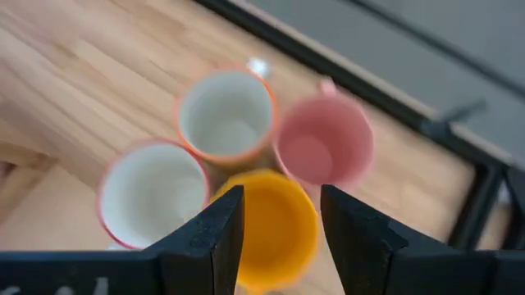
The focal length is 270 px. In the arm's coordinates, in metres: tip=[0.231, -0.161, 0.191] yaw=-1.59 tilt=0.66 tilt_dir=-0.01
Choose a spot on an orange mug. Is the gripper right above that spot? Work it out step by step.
Orange mug: pixel (268, 225)
Going straight down, the gripper lands at: (272, 214)
Offset right in the image ≈ -0.004 m
Offset up in the image ≈ -0.010 m
Image right, in the arm's axes = (cos(yaw), sin(yaw)) = (cos(-1.59), sin(-1.59)) = (-0.019, -1.000)
Image up, in the arm's axes = (-sin(yaw), cos(yaw)) = (1.000, -0.019)
Move = offset right · image right + offset up · image up = -0.004 · (-0.019, -1.000) + (-0.010) · (1.000, -0.019) = (-0.010, 0.004) m
New position = tip + move = (0.231, -0.161) + (-0.010, 0.004) = (0.221, -0.157) m
Length of the move = √((-0.010)² + 0.004²) = 0.011 m
Lined up (within 0.02 m)? 0.011 < 0.02, so yes
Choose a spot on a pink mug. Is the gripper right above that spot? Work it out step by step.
Pink mug: pixel (322, 149)
Going straight down, the gripper lands at: (272, 214)
Offset right in the image ≈ 0.062 m
Offset up in the image ≈ 0.079 m
Image right, in the arm's axes = (cos(yaw), sin(yaw)) = (cos(-1.59), sin(-1.59)) = (-0.019, -1.000)
Image up, in the arm's axes = (-sin(yaw), cos(yaw)) = (1.000, -0.019)
Move = offset right · image right + offset up · image up = 0.062 · (-0.019, -1.000) + 0.079 · (1.000, -0.019) = (0.078, -0.064) m
New position = tip + move = (0.231, -0.161) + (0.078, -0.064) = (0.309, -0.225) m
Length of the move = √(0.078² + (-0.064)²) = 0.101 m
Lined up (within 0.02 m)? 0.101 ≥ 0.02, so no
